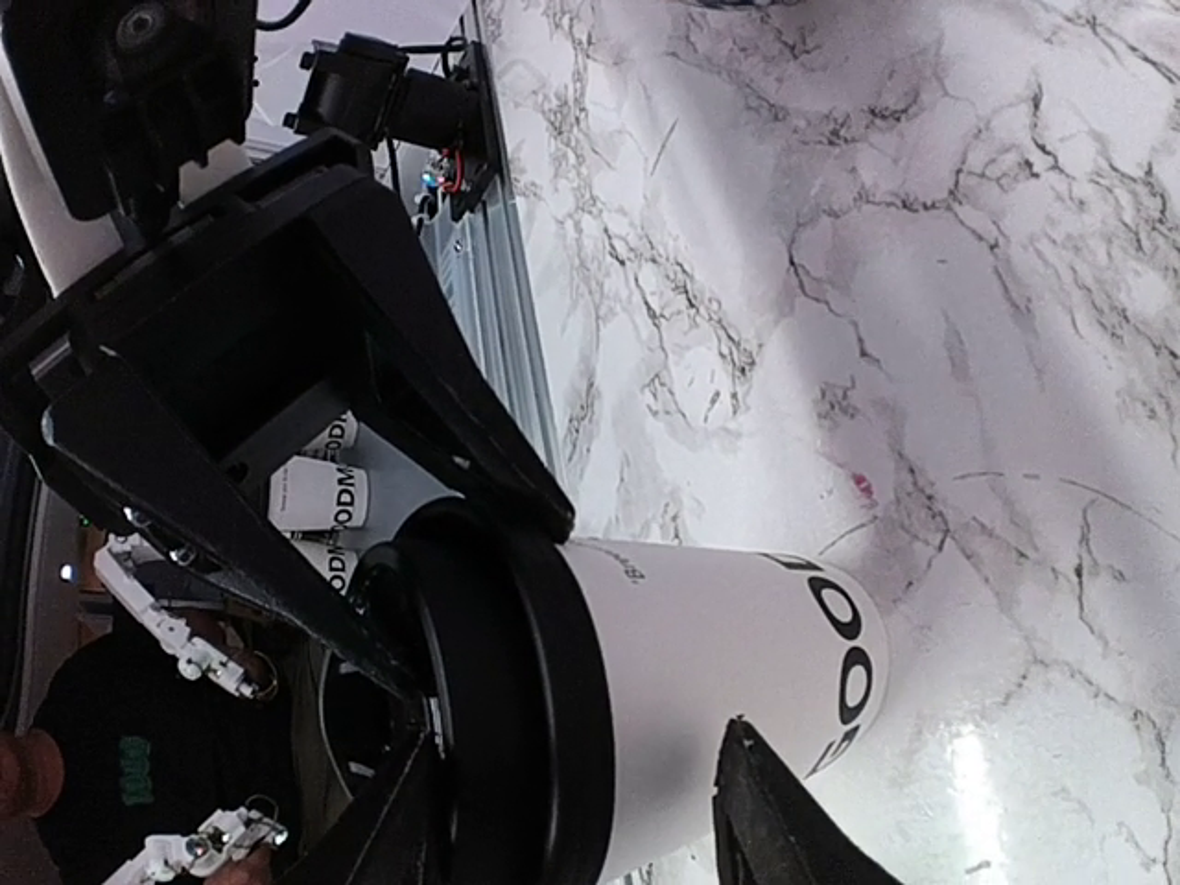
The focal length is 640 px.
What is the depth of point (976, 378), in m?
0.140
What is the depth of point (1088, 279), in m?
0.114
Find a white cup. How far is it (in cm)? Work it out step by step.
Position in the image: (318, 496)
Endpoints: (319, 461), (319, 530)
Size in pixels = 530 - 461 = 69 px
Actual size ≈ 6.8 cm
Distance from the camera = focal length * actual size / size in pixels = 640 * 6.8 / 69 = 63.1 cm
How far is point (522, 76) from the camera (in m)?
0.411
